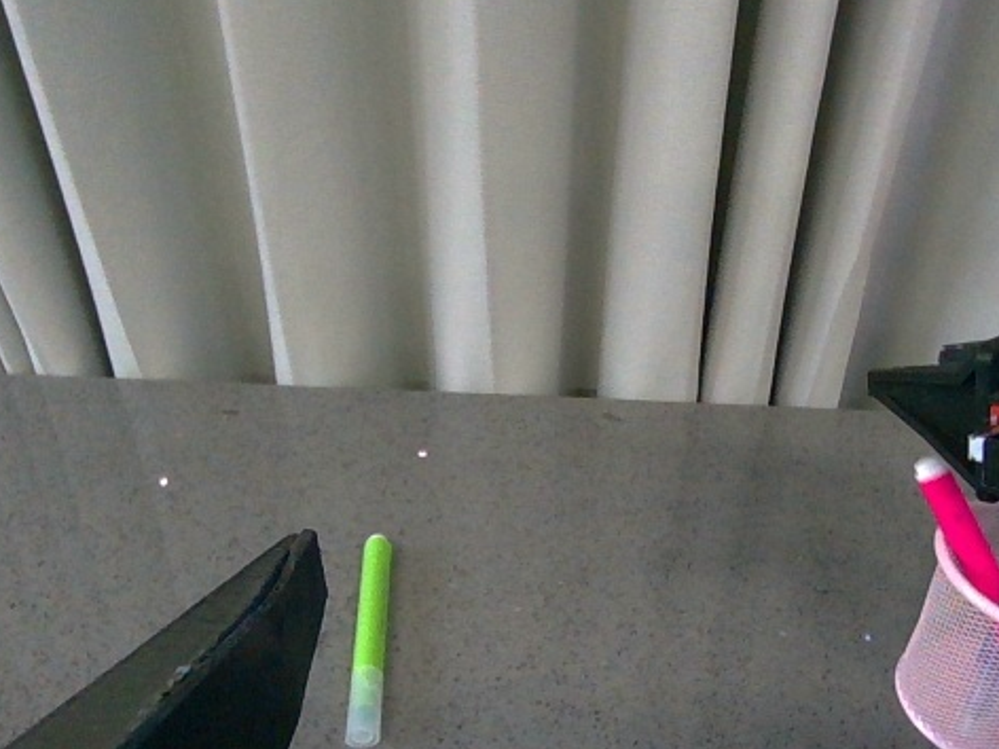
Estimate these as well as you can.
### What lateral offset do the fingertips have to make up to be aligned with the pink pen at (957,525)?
Right by 153 mm

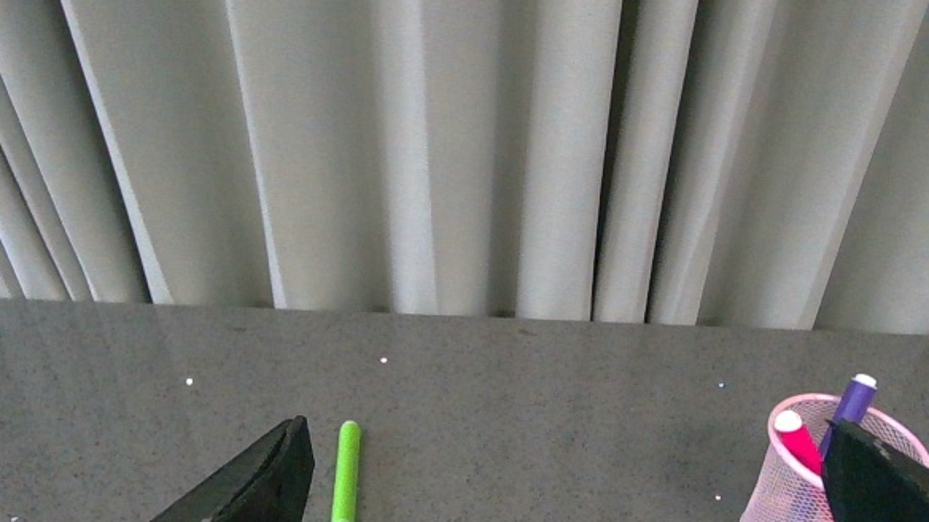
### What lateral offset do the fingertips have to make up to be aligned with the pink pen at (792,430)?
Right by 168 mm

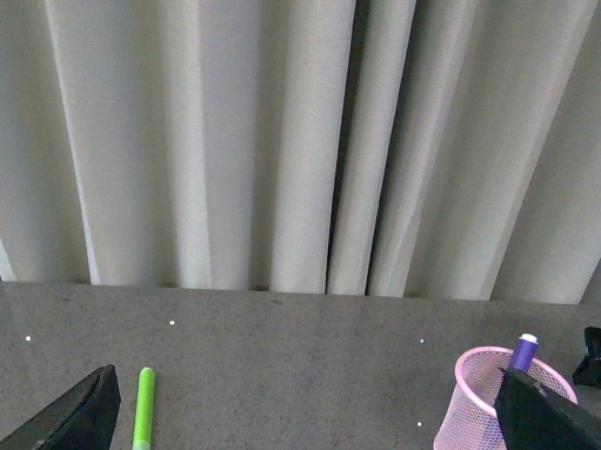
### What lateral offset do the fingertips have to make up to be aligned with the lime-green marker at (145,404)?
Left by 120 mm

